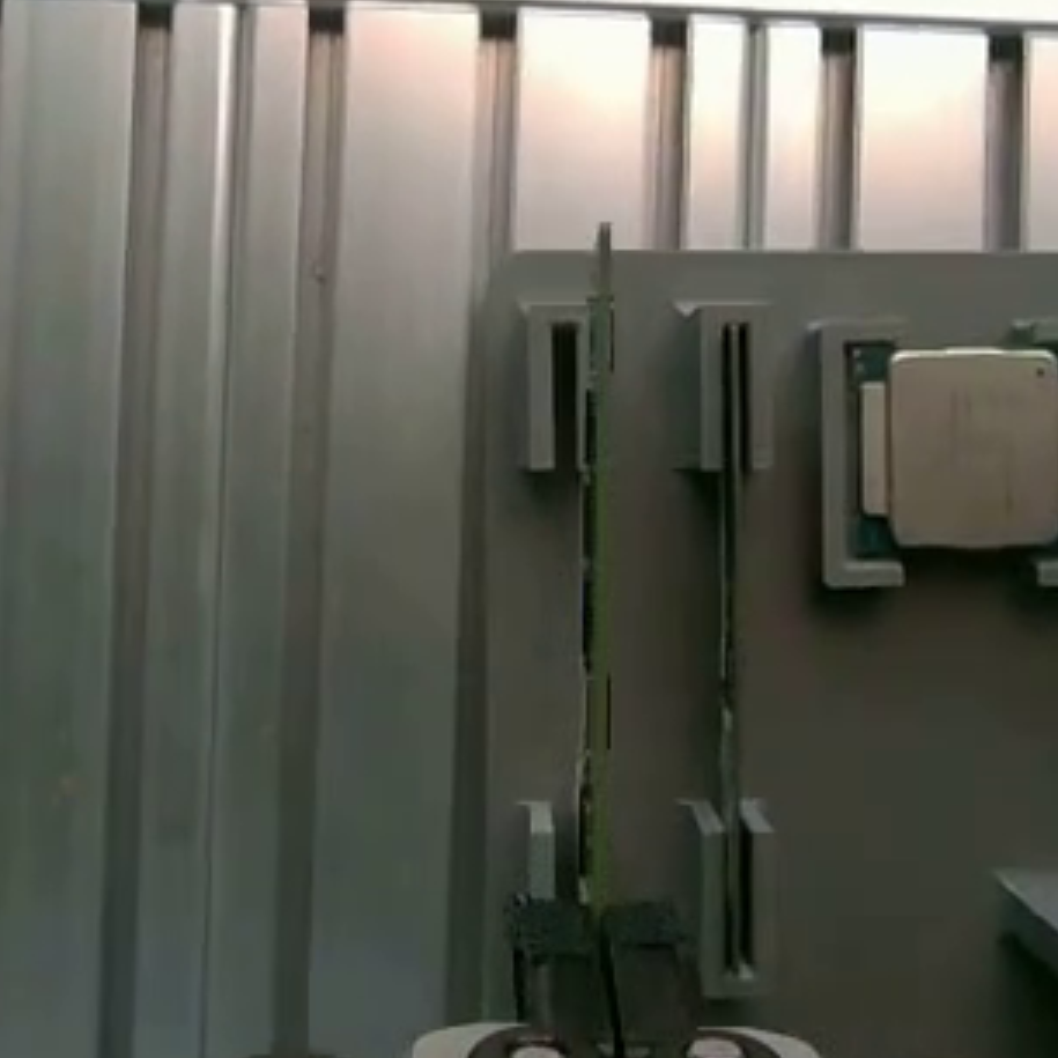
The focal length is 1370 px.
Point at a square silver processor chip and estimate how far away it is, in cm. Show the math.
Position in the image: (973, 414)
Endpoints: (976, 352), (976, 546)
Span in pixels = 546 - 352 = 194 px
Real span: about 4.2 cm
Depth = focal length * real span / span in pixels = 1370 * 4.2 / 194 = 29.7 cm
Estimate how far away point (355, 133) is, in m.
0.316
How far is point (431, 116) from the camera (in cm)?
31.7
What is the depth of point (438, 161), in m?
0.317
